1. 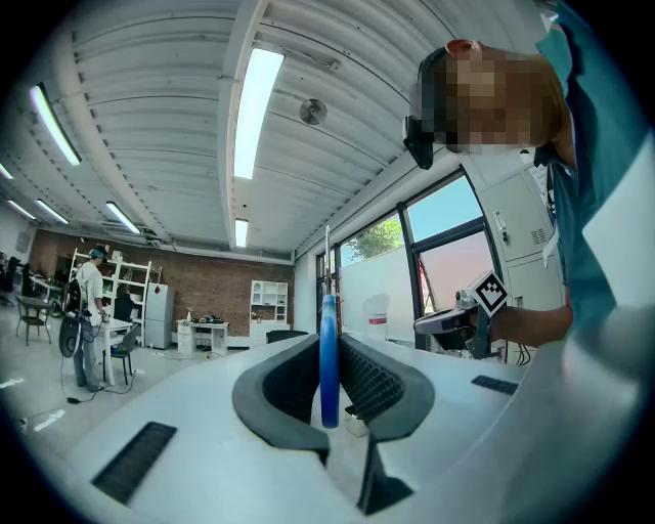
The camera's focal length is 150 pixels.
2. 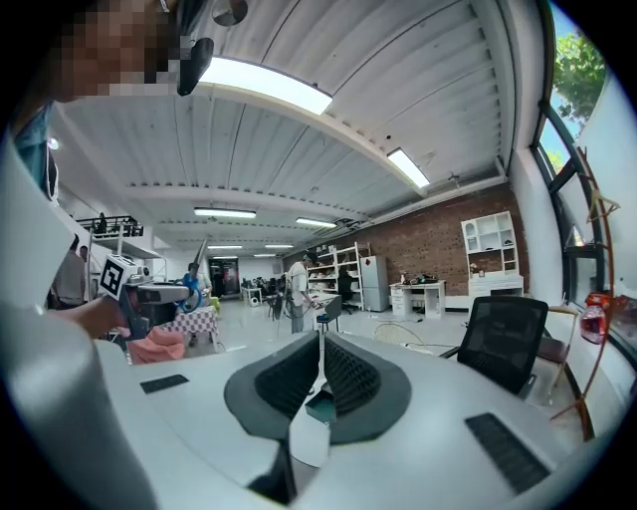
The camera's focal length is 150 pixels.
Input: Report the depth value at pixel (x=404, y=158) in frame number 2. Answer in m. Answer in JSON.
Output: {"value_m": 1.81}
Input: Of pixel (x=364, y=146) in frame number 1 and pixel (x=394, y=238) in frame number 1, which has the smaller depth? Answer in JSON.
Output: {"value": "pixel (x=364, y=146) in frame number 1"}
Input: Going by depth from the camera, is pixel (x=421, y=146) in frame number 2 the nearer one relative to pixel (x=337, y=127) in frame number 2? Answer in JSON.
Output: {"value": false}
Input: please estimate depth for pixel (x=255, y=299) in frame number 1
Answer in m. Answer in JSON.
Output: {"value_m": 4.62}
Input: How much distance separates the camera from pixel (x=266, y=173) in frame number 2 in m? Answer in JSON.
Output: {"value_m": 2.60}
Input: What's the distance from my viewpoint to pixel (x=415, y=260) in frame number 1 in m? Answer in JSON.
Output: {"value_m": 2.05}
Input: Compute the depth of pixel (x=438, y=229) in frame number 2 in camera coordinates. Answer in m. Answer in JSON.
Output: {"value_m": 3.49}
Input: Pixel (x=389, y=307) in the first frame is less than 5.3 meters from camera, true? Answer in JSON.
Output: {"value": true}
